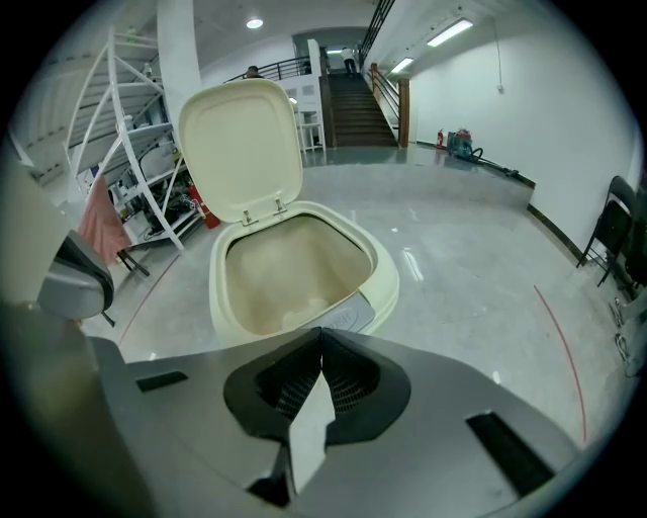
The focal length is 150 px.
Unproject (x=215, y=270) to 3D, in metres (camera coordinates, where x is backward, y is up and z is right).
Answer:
(-0.182, -0.020, -0.146)

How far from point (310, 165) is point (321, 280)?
1147mm

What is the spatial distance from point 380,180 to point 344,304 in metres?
1.285

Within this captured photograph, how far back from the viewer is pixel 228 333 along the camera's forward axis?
0.420ft

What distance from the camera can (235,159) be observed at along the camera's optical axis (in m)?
0.213

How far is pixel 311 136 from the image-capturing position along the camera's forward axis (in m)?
2.106

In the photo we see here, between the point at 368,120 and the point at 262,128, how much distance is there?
360.2cm

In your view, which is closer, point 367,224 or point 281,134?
point 281,134

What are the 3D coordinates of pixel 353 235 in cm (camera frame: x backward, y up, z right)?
(-20.9, 2.8, 4.1)

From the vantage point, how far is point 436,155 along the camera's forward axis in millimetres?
1618

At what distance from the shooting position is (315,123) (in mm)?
1789

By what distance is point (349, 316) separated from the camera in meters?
0.127

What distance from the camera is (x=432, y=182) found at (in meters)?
1.087

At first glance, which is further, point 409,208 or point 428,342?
point 409,208

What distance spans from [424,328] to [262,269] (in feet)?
1.761

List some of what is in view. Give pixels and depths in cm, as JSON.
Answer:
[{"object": "upright lid", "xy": [244, 147], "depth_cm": 20.9}]

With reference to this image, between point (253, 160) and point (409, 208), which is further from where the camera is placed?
point (409, 208)

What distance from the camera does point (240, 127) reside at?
0.189 metres
